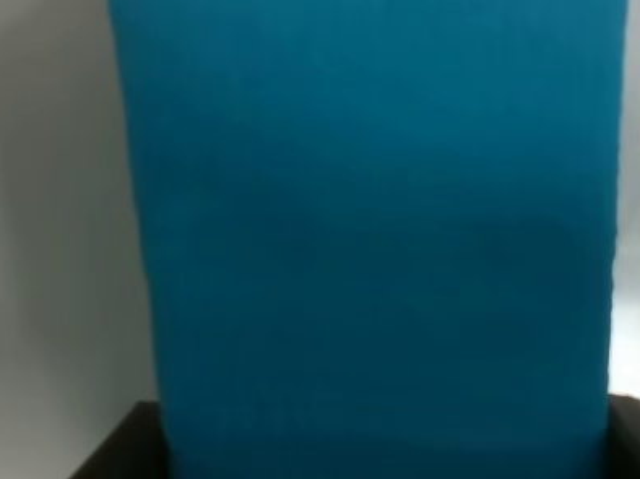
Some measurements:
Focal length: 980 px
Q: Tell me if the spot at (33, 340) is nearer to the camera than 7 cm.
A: no
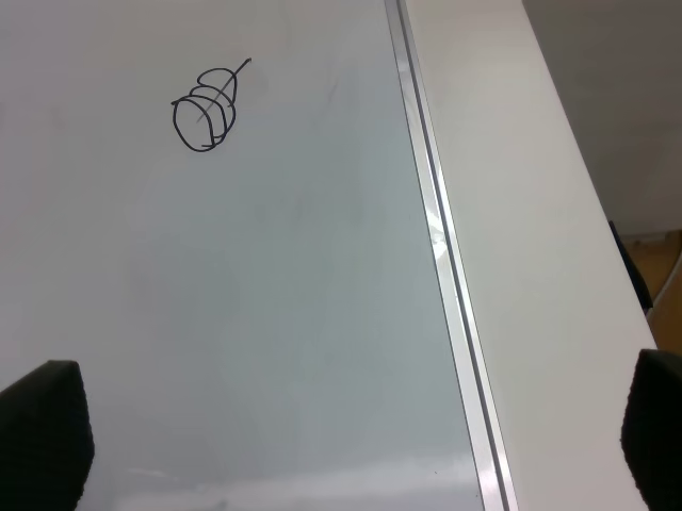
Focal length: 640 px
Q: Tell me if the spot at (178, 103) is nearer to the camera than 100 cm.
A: yes
